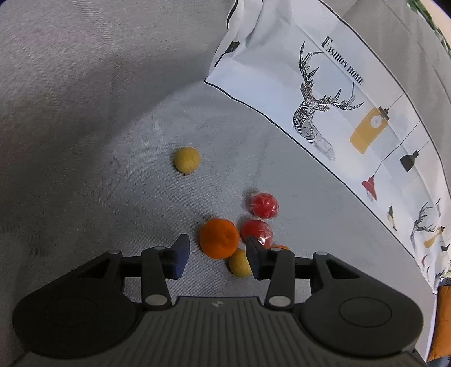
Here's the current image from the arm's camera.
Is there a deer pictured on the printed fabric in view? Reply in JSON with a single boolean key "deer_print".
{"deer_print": true}

Work out how far the orange near (x=219, y=238) is from the camera's viewpoint. Report lengths in cm. Number only.
18.7

In the real world, how wide is the lone yellow fruit near (x=187, y=160) (cm)? Number only.
3.0

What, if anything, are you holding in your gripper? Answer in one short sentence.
I don't appear to be holding anything in my gripper.

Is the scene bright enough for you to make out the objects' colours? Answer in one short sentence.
Yes, the light is soft but bright enough to make out the objects' colours.

